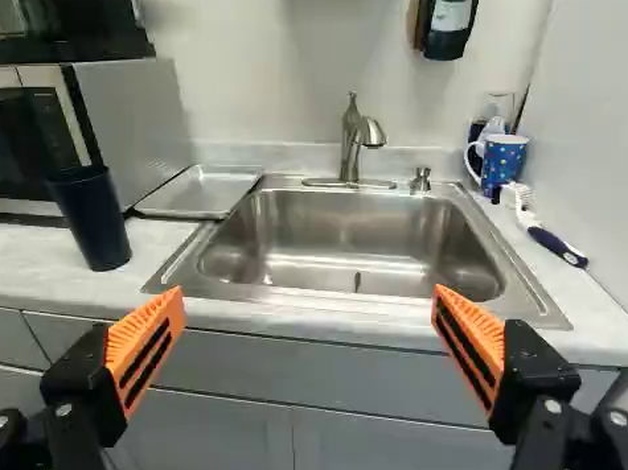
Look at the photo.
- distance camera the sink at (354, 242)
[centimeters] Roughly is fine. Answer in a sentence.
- The sink at (354, 242) appears at a camera distance of 88 centimeters.
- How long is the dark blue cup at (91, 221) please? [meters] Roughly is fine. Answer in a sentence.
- Physically, the dark blue cup at (91, 221) is about 0.18 meters in length.
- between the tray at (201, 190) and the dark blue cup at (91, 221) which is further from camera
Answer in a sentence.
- Of the tray at (201, 190) and the dark blue cup at (91, 221), the one farther from the camera is the tray.
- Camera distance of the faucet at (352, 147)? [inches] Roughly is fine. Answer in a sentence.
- The depth of the faucet at (352, 147) is 31 inches.
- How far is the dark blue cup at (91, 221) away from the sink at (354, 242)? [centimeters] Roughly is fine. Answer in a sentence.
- As the crow flies, the dark blue cup at (91, 221) to the sink at (354, 242) is 61 centimeters.
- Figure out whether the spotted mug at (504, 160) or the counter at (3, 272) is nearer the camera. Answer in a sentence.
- Between the counter at (3, 272) and the spotted mug at (504, 160), the one more in the foreground is the counter.
